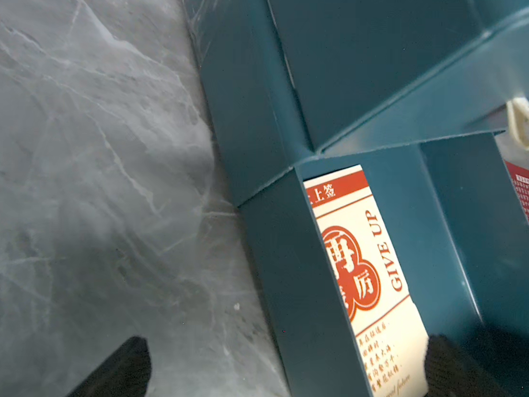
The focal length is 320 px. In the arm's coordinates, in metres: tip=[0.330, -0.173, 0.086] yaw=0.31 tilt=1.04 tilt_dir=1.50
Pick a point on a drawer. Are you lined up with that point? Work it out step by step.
Drawer: pixel (461, 228)
Spot straight below the gripper: (210, 348)
Offset right in the picture ≈ 0.192 m
Offset up in the picture ≈ 0.078 m
Picture right, in the arm's axes = (cos(yaw), sin(yaw)) = (cos(0.31), sin(0.31)) = (0.952, 0.305)
Picture up, in the arm's axes = (-sin(yaw), cos(yaw)) = (-0.305, 0.952)
Move = offset right · picture right + offset up · picture up = 0.192 · (0.952, 0.305) + 0.078 · (-0.305, 0.952) = (0.159, 0.133) m
New position = tip + move = (0.330, -0.173) + (0.159, 0.133) = (0.489, -0.040) m
Length of the move = √(0.159² + 0.133²) = 0.207 m
Lined up (within 0.02 m)? 0.207 ≥ 0.02, so no
